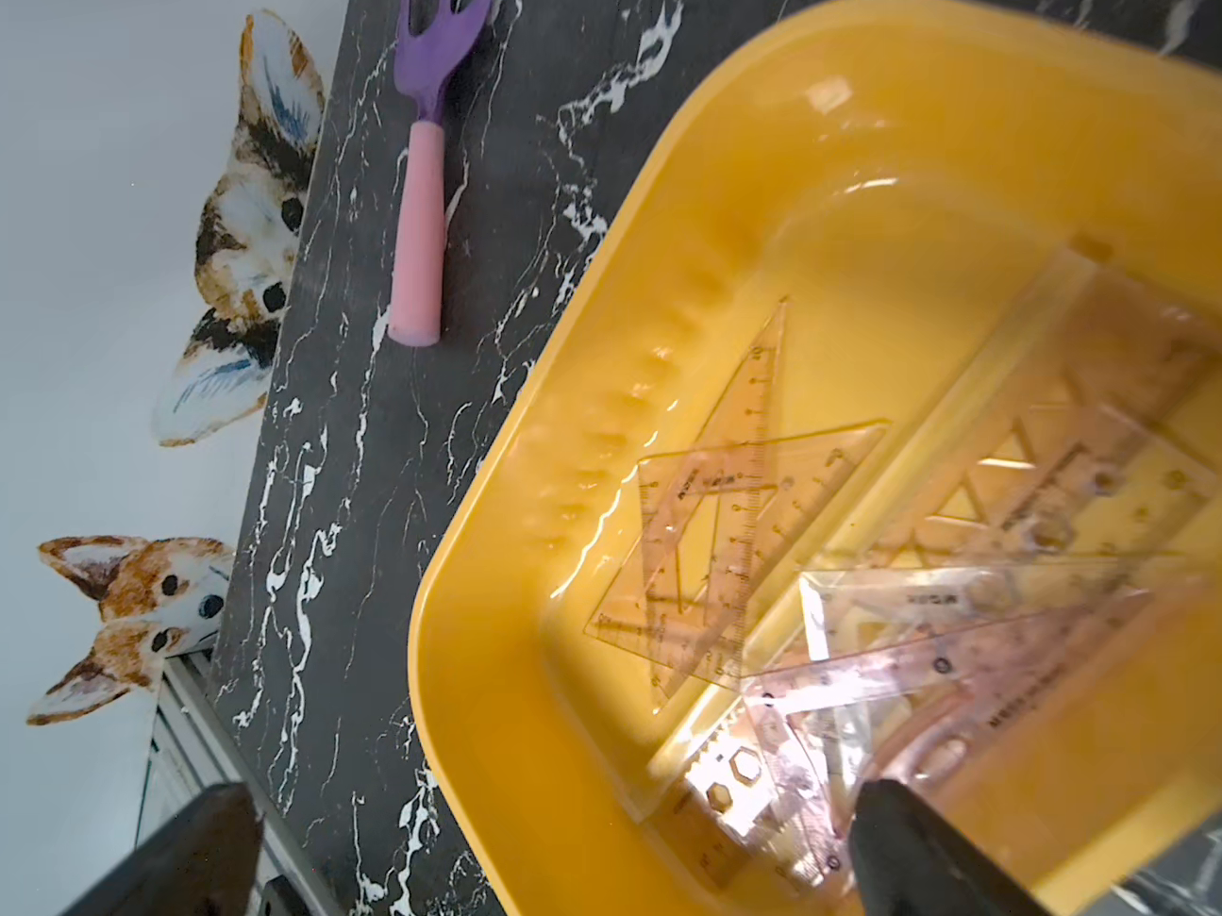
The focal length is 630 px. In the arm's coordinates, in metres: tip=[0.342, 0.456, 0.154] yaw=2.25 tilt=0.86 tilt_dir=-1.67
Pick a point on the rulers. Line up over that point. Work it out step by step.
Rulers: at (884, 557)
Going straight down, the gripper lands at: (836, 662)
Offset right in the picture ~ 0.015 m
Offset up in the picture ~ 0.031 m
Picture right, in the arm's axes = (cos(yaw), sin(yaw)) = (cos(2.25), sin(2.25)) = (-0.628, 0.778)
Picture up, in the arm's axes = (-sin(yaw), cos(yaw)) = (-0.778, -0.628)
Move = offset right * picture right + offset up * picture up = 0.015 * (-0.628, 0.778) + 0.031 * (-0.778, -0.628) = (-0.034, -0.008) m
Goal = tip + move = (0.342, 0.456) + (-0.034, -0.008) = (0.308, 0.448) m
Distance to move = sqrt((-0.034)**2 + (-0.008)**2) = 0.035 m
Lined up to begin with (within 0.02 m)? 0.035 >= 0.02, so no
